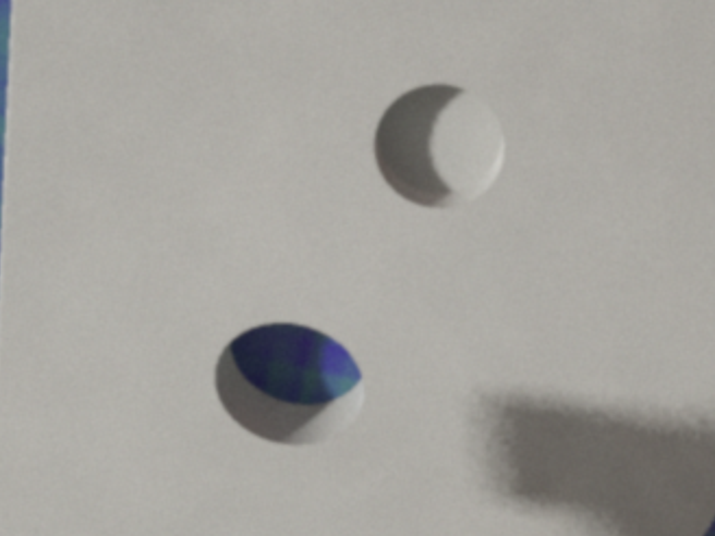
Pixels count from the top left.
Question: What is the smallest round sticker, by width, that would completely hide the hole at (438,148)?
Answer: 0.017 metres

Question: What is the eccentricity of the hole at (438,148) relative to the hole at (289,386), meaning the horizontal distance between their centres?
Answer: 0.044 metres

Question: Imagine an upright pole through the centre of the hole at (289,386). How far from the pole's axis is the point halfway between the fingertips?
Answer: 0.017 metres

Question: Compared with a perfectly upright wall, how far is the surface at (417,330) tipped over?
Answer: 90°

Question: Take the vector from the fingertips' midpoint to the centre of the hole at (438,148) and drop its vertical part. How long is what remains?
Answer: 0.030 metres

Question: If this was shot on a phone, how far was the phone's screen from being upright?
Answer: 62°

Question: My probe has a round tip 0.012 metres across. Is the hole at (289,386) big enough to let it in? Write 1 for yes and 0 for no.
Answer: 1

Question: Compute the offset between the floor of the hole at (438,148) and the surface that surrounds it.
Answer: 0.005 metres

